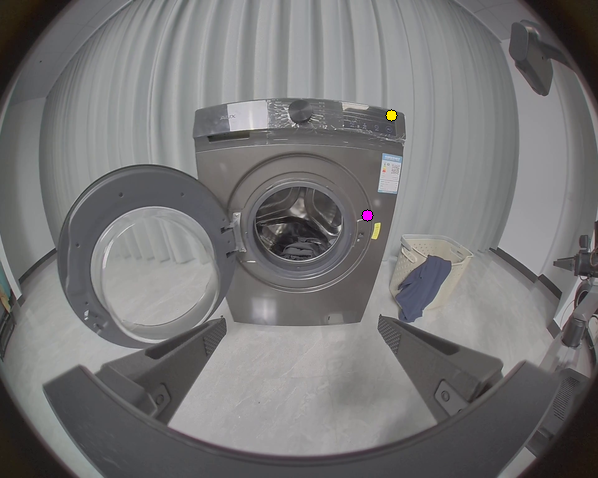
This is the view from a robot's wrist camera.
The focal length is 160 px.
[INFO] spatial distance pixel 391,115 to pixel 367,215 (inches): 11.8
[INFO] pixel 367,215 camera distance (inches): 18.4
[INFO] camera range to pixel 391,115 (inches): 13.1
